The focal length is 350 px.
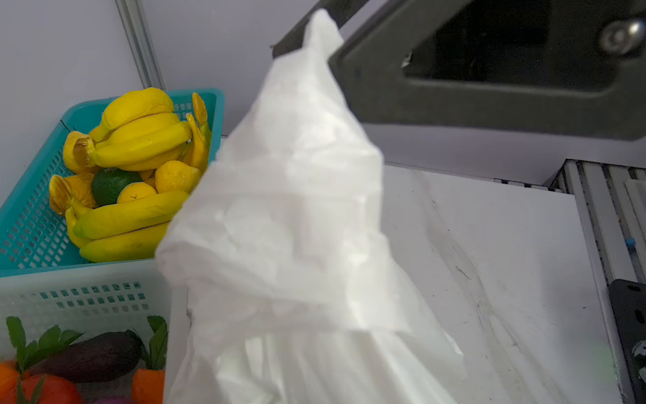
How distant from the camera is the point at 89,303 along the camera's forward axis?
303mm

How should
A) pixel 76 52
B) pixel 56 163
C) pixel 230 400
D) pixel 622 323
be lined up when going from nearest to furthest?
pixel 230 400, pixel 622 323, pixel 56 163, pixel 76 52

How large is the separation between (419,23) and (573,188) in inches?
23.27

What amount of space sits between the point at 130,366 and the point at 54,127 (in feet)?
1.310

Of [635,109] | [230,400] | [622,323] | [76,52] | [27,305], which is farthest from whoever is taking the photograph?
[76,52]

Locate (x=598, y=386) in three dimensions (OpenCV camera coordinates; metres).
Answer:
(0.249, 0.164, 0.372)

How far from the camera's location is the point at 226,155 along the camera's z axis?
0.077 meters

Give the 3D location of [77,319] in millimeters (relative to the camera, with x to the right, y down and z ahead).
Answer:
(-252, 112, 307)

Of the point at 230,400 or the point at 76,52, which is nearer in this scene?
the point at 230,400

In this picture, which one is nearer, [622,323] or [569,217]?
[622,323]

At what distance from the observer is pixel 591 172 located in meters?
0.600

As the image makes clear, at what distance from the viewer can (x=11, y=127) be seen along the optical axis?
0.422 m

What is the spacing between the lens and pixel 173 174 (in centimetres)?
43.4

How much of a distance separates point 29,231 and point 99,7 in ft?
1.257

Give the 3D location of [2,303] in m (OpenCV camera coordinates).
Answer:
(-0.315, 0.092, 0.281)

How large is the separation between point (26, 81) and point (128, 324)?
1.236 feet

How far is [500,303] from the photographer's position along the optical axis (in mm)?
429

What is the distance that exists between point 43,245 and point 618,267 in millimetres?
702

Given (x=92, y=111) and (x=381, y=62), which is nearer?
(x=381, y=62)

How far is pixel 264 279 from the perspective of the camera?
0.068 m

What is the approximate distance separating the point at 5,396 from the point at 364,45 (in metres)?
0.382

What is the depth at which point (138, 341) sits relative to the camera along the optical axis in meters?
0.312

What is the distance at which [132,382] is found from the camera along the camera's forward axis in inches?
11.41
